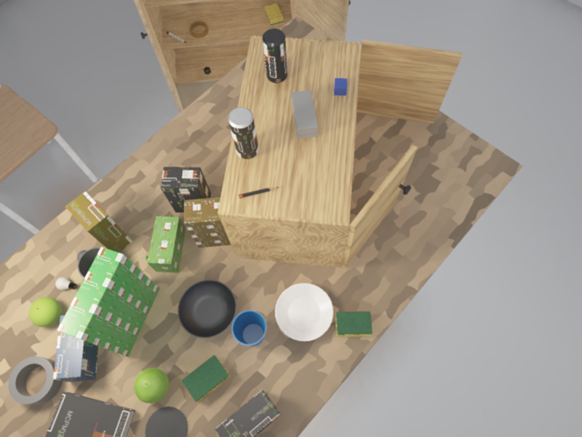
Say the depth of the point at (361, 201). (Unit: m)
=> 1.37 m
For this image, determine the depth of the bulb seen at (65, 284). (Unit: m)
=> 1.27 m
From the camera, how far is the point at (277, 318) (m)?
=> 1.22 m
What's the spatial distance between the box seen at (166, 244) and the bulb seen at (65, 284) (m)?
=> 0.30 m
